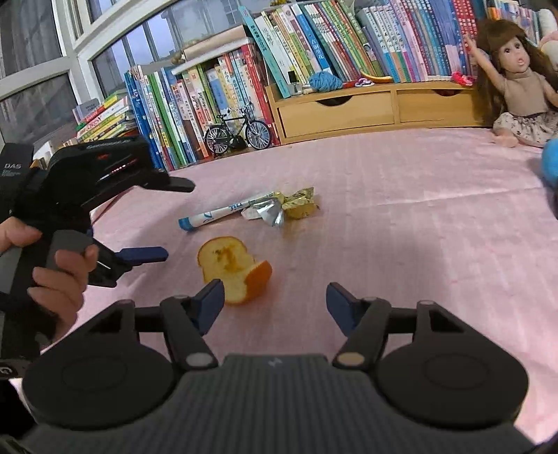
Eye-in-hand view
State how much farther from the camera the pink cloth at pixel (401, 217) is than the peel at pixel (234, 274).
a: 35 millimeters
b: 19 millimeters
c: 6 millimeters
d: 10 millimeters
a
What's the 3D distance the peel at pixel (234, 274) to the pink cloth at pixel (401, 217)?
a: 254 millimeters
b: 164 millimeters
c: 68 millimeters
d: 105 millimeters
b
Which one's further back, the spot at (252, 166) or the spot at (486, 216)?
a: the spot at (252, 166)
b: the spot at (486, 216)
a
What's the 3D distance the spot at (330, 225) to the spot at (486, 216)?
a: 16 millimeters
b: 163 millimeters
c: 35 millimeters
d: 76 millimeters
b
Need the closer of the spot at (410, 157) and the spot at (133, 202) to the camera.
a: the spot at (410, 157)
b: the spot at (133, 202)
a
At what distance from the camera does the spot at (369, 56) appear?
a: 322 millimeters
b: 452 millimeters
b
Which sits closer to the camera, the spot at (441, 61) or the spot at (330, 225), in this frame?
a: the spot at (441, 61)
b: the spot at (330, 225)
b
Let me check the distance from the spot at (410, 157) to the spot at (369, 56).
a: 293 millimeters
b: 154 millimeters
a
